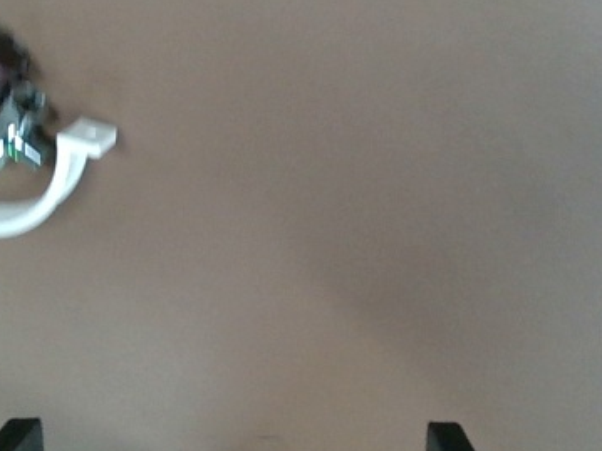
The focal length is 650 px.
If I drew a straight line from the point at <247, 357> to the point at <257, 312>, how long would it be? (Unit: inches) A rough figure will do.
~2 in
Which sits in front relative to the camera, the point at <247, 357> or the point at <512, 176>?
The point at <512, 176>, by the look of it.
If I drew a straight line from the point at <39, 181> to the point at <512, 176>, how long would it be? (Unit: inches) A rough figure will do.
11 in or so.
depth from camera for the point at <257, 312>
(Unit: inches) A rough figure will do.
That's 17 in.
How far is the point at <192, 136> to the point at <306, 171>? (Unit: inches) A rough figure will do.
Estimated: 3 in.
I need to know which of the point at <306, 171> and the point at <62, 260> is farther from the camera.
Looks like the point at <62, 260>.
